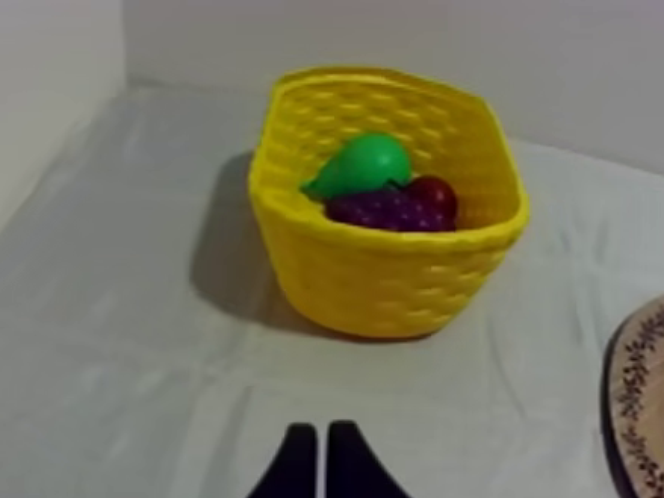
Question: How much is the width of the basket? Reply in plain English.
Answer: Maybe 177 mm.

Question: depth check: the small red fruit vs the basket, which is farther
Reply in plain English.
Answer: The more distant is the small red fruit.

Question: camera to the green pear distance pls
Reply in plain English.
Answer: It's roughly 490 mm from the lens.

